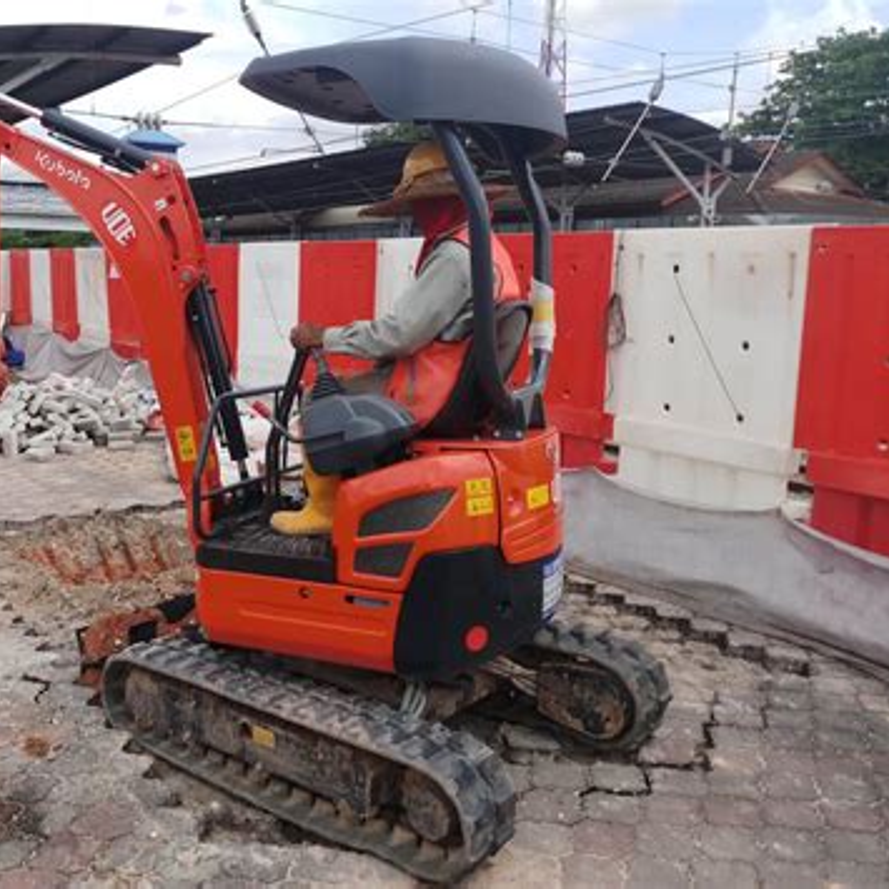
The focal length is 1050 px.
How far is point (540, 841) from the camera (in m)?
3.713
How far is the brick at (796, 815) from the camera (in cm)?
390.0
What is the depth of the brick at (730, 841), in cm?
370.1
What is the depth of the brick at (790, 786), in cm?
410.9
